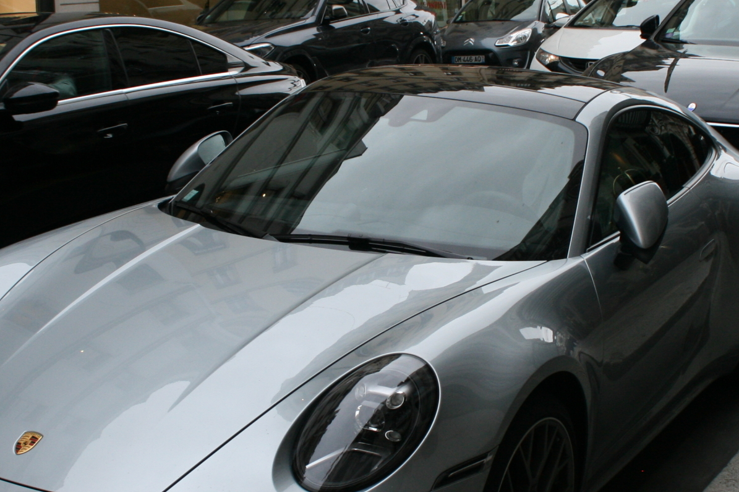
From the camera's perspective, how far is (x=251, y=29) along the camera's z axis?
1332 cm

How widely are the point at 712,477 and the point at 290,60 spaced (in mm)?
9784

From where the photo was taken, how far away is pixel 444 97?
4.09 m

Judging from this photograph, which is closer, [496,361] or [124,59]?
[496,361]

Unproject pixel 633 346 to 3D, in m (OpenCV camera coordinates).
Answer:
(0.78, 0.30, 3.56)

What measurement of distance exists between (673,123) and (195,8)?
54.5ft

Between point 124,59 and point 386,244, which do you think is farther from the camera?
point 124,59

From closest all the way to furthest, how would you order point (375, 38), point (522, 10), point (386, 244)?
point (386, 244) → point (375, 38) → point (522, 10)

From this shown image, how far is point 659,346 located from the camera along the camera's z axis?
12.4 feet

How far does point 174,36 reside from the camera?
24.7ft

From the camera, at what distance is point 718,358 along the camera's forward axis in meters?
4.40

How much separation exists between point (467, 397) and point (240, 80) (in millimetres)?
5301

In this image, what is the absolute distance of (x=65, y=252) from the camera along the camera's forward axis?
144 inches

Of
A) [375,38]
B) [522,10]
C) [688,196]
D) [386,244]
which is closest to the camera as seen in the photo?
[386,244]

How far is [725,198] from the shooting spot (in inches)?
176

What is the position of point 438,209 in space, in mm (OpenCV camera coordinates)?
(207, -109, 3592)

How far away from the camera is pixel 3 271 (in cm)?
356

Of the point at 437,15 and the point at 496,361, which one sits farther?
the point at 437,15

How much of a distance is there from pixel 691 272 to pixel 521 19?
13.9 metres

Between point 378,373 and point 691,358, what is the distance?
5.68ft

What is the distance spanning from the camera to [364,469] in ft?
8.41

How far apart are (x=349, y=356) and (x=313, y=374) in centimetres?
10

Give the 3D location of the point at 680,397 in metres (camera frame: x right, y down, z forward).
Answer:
(1.04, 0.51, 4.03)
